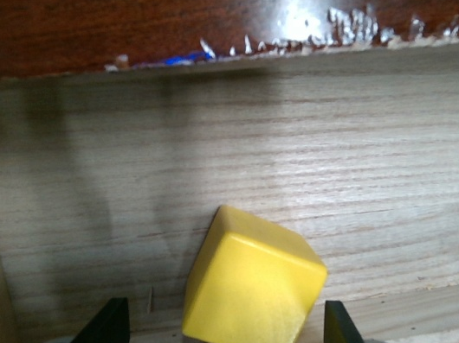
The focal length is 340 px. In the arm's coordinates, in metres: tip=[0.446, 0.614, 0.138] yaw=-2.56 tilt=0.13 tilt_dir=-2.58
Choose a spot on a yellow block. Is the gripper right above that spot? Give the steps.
Yellow block: pixel (255, 280)
Going straight down, the gripper lands at: (229, 308)
Gap right in the picture: about 0.010 m
Gap up in the picture: about 0.024 m
Picture right, in the arm's axes = (cos(yaw), sin(yaw)) = (cos(-2.56), sin(-2.56)) = (-0.836, -0.549)
Picture up, in the arm's axes = (-sin(yaw), cos(yaw)) = (0.549, -0.836)
Move = gap right * picture right + gap up * picture up = 0.010 * (-0.836, -0.549) + 0.024 * (0.549, -0.836) = (0.005, -0.026) m
New position = tip + move = (0.446, 0.614) + (0.005, -0.026) = (0.451, 0.588) m
Distance to move = sqrt(0.005^2 + (-0.026)^2) = 0.026 m
Lined up (within 0.02 m)? 0.026 >= 0.02, so no
